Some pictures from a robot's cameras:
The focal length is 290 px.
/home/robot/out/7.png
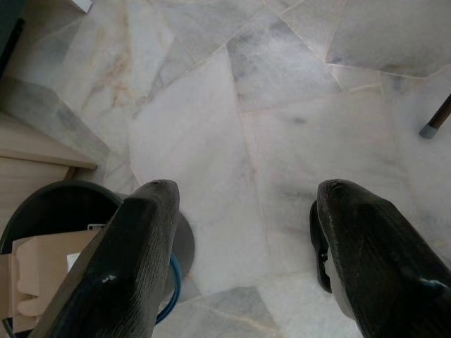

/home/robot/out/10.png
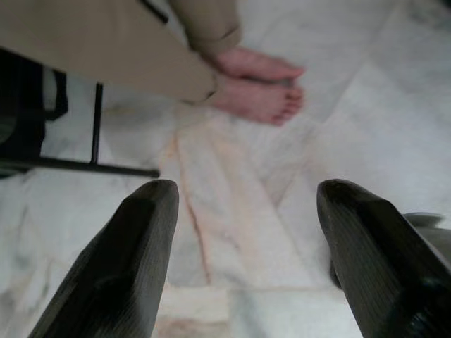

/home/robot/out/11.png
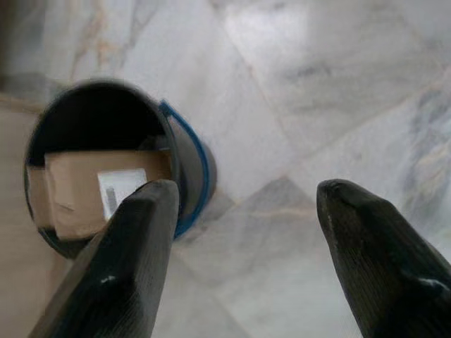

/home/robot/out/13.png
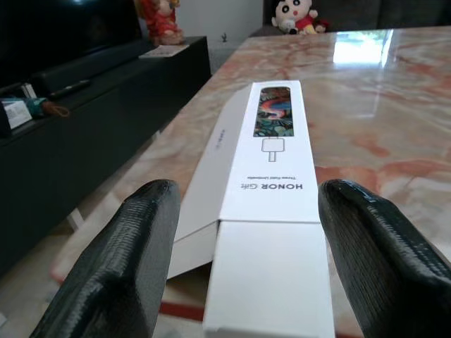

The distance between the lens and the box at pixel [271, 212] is 17.7 centimetres.
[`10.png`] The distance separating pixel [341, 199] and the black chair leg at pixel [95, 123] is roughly 60.7 centimetres.
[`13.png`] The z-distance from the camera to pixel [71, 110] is 98.7 centimetres.
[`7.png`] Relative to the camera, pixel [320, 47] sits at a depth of 66.4 centimetres.
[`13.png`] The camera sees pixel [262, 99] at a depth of 33.3 centimetres.
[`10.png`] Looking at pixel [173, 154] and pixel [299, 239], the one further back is pixel [173, 154].
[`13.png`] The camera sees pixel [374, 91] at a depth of 42.2 centimetres.
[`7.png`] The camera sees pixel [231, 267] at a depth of 65.9 centimetres.
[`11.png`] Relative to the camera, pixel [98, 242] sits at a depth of 6.1 centimetres.
